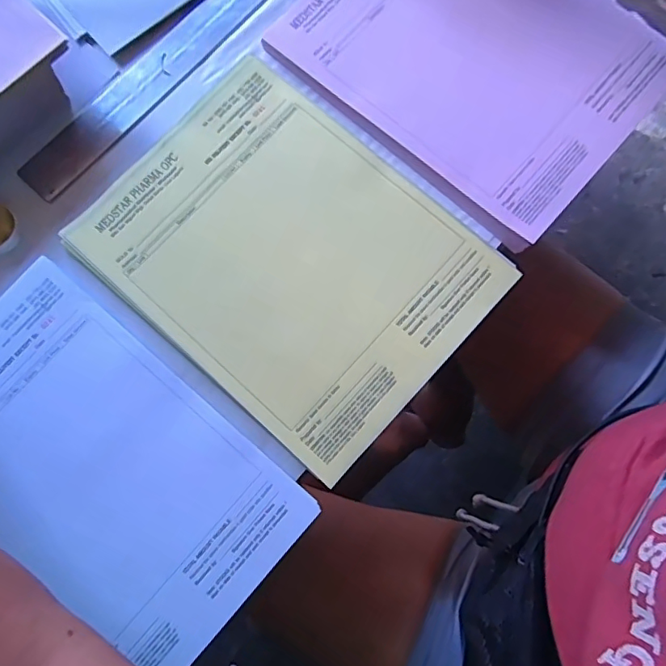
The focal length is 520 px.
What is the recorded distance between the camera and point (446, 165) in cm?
42.4

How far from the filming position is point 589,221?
4.322ft

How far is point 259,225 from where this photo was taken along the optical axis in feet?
1.35

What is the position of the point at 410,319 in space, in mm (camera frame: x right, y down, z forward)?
(57, -9, 394)

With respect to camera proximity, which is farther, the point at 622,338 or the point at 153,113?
the point at 622,338

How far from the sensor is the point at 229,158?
0.42m

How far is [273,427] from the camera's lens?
37.0cm

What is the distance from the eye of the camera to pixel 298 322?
0.39 metres

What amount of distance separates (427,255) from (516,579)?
0.848ft

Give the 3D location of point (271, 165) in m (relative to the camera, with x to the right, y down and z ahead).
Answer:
(-0.051, -0.134, 0.417)

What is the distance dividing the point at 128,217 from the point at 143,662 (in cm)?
32.0

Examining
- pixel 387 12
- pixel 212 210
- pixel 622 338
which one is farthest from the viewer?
pixel 622 338

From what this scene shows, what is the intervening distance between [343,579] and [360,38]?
1.510 ft

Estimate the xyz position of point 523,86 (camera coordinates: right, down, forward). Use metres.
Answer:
(0.153, -0.200, 0.444)

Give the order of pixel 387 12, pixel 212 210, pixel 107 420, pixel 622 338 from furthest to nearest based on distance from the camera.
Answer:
1. pixel 622 338
2. pixel 387 12
3. pixel 212 210
4. pixel 107 420

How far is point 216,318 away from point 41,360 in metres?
0.13

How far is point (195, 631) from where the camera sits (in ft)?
1.10

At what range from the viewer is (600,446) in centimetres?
41.1

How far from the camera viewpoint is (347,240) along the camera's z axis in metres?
0.41

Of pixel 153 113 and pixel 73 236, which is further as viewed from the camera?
pixel 153 113

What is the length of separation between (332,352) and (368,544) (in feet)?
0.66

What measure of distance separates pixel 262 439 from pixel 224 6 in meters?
0.38

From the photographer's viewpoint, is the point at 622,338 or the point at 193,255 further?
the point at 622,338
